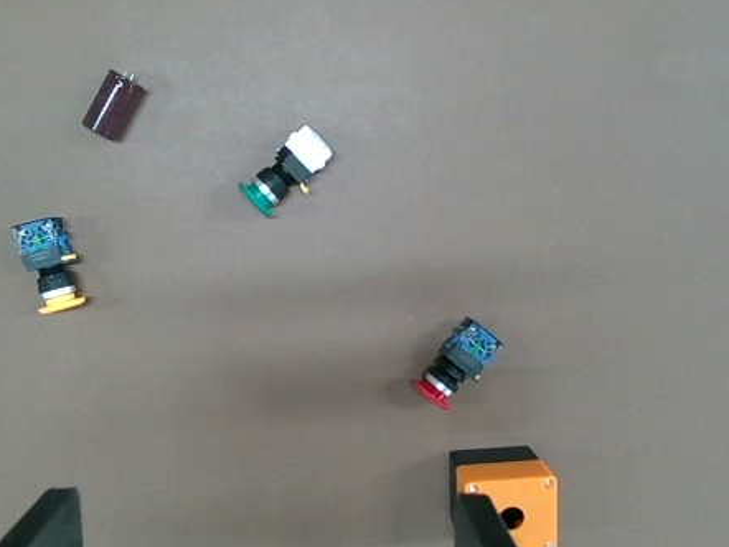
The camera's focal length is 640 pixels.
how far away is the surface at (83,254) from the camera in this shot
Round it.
About 0.54 m

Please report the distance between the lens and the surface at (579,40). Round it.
About 0.55 m

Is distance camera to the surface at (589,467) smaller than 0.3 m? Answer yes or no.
No

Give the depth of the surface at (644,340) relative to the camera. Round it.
About 0.60 m

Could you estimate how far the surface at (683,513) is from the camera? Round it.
About 0.62 m

